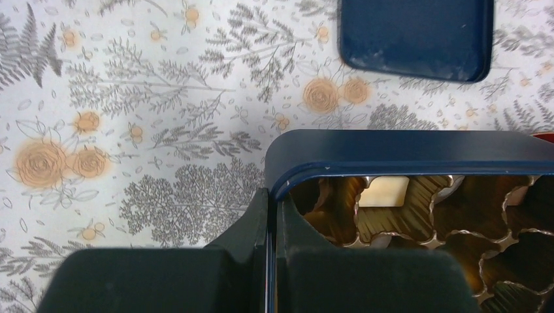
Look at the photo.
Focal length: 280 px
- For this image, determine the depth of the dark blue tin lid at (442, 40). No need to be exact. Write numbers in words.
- Three hundred twenty-seven millimetres
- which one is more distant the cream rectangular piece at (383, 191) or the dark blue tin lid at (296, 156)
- The cream rectangular piece
